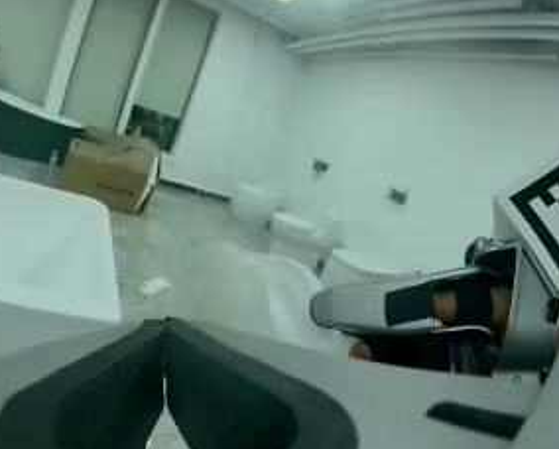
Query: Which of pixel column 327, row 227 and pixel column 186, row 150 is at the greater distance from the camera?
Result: Pixel column 186, row 150.
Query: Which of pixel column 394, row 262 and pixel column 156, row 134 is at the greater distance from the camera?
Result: Pixel column 156, row 134.
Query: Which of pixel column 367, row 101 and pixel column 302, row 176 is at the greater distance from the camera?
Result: Pixel column 302, row 176.
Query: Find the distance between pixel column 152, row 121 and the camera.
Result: Approx. 3.56 meters.
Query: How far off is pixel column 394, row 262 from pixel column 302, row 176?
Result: Approx. 1.66 meters.
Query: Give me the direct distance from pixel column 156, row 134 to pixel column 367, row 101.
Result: Approx. 2.68 meters.
